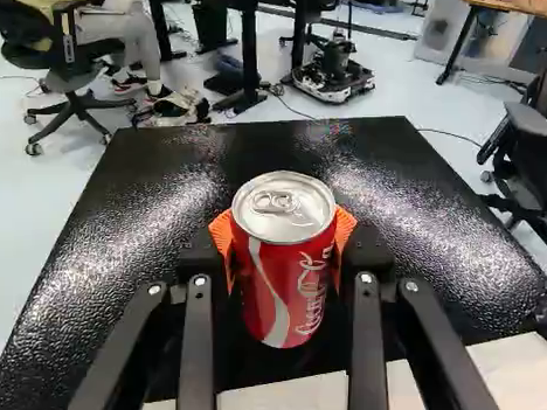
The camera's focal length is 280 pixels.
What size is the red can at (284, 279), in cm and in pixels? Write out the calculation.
True size ≈ 11.0 cm
Edge pixels: (284, 172), (284, 347)
Size in pixels = 347 - 172 = 175 px
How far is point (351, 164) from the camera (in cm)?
37.4
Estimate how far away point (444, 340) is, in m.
0.098
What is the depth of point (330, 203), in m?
0.146
